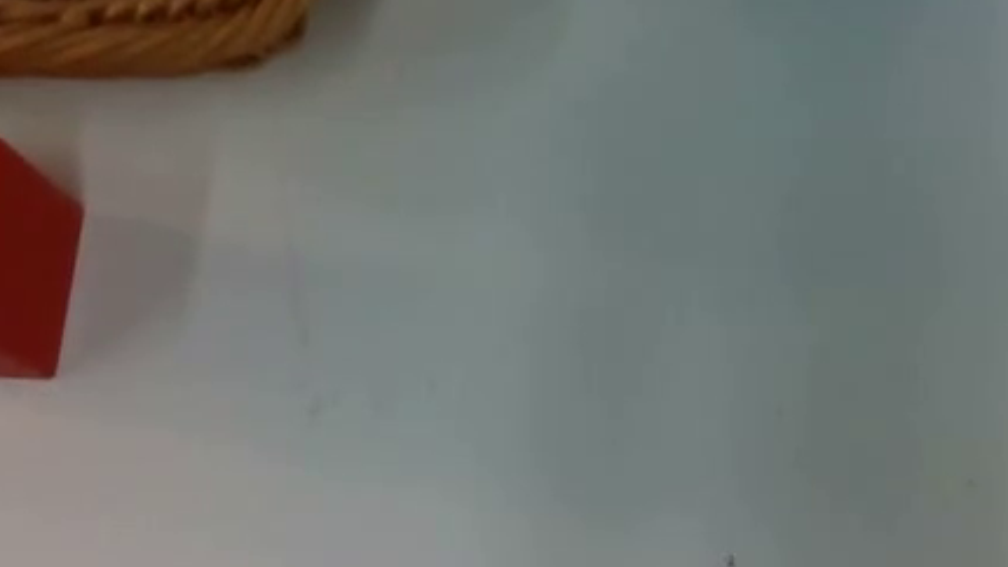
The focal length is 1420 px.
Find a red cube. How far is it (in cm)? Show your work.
Position in the image: (12, 226)
Endpoints: (16, 155), (16, 376)
Size in pixels = 376 − 155 = 221 px
Real size ≈ 5.4 cm
Depth = focal length × real size / size in pixels = 1420 × 5.4 / 221 = 34.7 cm
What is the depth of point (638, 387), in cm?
36.7
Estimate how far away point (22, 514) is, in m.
0.36
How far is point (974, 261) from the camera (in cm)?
37.7
